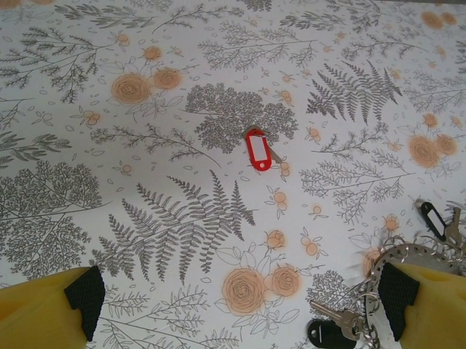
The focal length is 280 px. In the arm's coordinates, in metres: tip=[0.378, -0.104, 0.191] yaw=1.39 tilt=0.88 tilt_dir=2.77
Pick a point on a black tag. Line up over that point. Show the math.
Black tag: at (324, 332)
Spot straight below the gripper: (197, 291)
Gap right in the image ≈ 0.118 m
Gap up in the image ≈ -0.037 m
Image right, in the arm's axes = (cos(yaw), sin(yaw)) = (cos(1.39), sin(1.39)) = (0.180, 0.984)
Image up, in the arm's axes = (-sin(yaw), cos(yaw)) = (-0.984, 0.180)
Move = gap right * image right + gap up * image up = 0.118 * (0.180, 0.984) + (-0.037) * (-0.984, 0.180) = (0.058, 0.109) m
Goal = tip + move = (0.378, -0.104) + (0.058, 0.109) = (0.436, 0.005) m
Distance to move = sqrt(0.058^2 + 0.109^2) = 0.123 m
Already lined up (within 0.02 m)? 0.123 >= 0.02, so no
